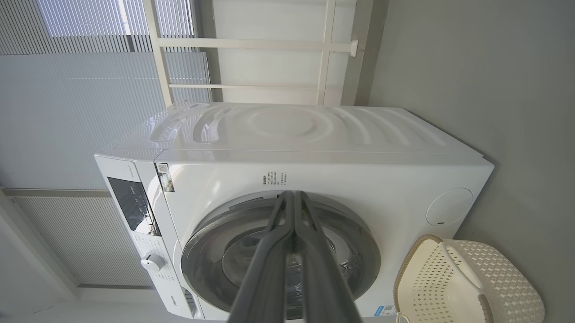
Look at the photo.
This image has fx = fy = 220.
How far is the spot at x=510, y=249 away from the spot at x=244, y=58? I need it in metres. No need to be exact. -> It's about 1.15 m.
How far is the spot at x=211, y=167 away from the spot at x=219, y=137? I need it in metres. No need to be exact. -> It's about 0.11 m.
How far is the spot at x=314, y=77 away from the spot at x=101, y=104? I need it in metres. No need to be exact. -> It's about 1.17 m.
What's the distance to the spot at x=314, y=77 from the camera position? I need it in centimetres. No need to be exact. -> About 111 cm from the camera.
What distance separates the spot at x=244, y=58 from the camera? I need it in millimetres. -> Estimated at 1069 mm.
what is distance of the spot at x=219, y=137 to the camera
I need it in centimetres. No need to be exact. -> Maybe 48 cm.
